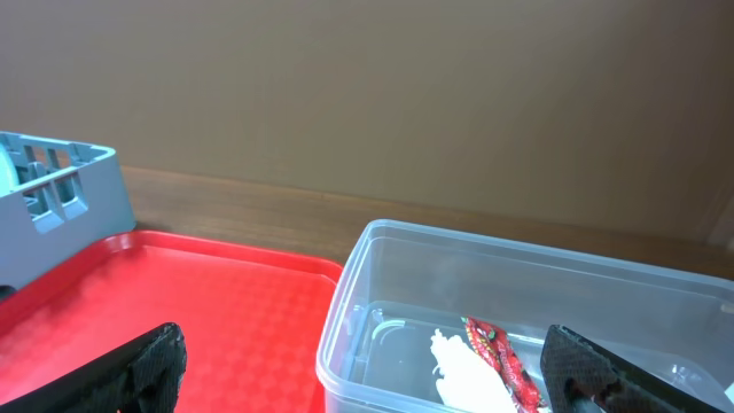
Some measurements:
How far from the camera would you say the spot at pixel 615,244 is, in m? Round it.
0.57 m
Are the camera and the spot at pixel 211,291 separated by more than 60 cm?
no
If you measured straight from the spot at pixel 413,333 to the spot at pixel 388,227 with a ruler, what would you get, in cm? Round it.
11 cm
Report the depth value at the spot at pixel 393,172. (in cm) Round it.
60 cm
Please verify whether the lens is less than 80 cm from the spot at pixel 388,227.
yes
